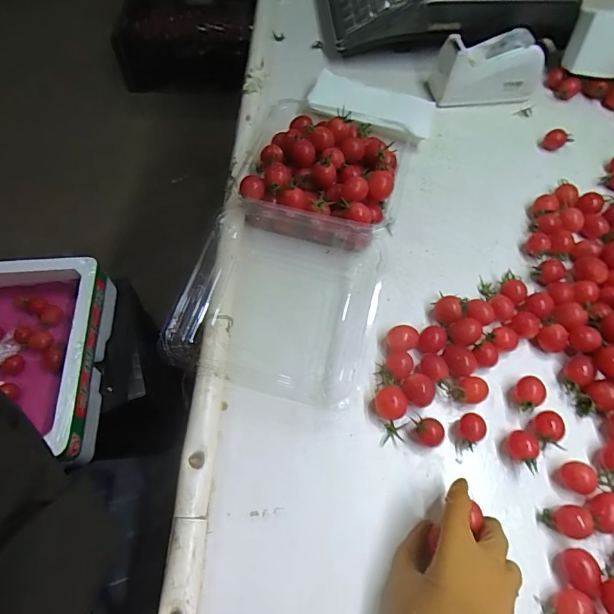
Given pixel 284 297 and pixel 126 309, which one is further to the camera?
pixel 126 309

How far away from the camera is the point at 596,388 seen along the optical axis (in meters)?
0.386

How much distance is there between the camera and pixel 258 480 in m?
0.360

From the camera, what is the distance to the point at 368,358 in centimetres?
41.1

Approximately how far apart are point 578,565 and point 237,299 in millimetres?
354

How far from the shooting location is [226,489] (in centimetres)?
35.5

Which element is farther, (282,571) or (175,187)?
(175,187)

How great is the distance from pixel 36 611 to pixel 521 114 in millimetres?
737

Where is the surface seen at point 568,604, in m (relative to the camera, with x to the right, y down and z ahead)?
(0.191, 0.217, 0.311)

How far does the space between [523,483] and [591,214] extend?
0.321m

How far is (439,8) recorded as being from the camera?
534mm

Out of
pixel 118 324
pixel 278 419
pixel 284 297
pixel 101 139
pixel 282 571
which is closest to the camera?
pixel 282 571

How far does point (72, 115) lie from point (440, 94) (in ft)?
4.195

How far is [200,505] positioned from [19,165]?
1.649 metres

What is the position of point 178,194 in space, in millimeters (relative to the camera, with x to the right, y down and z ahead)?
(-475, -418, 1580)

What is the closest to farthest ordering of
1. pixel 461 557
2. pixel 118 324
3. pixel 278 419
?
1. pixel 461 557
2. pixel 278 419
3. pixel 118 324

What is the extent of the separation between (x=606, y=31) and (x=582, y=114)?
9.9cm

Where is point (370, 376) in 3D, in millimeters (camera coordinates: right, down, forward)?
(61, 66, 404)

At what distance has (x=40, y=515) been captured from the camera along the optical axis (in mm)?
310

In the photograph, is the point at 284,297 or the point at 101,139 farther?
the point at 101,139

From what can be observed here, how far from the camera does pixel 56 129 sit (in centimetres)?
142.2

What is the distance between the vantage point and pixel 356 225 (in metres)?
0.424

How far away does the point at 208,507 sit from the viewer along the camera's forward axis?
340 mm
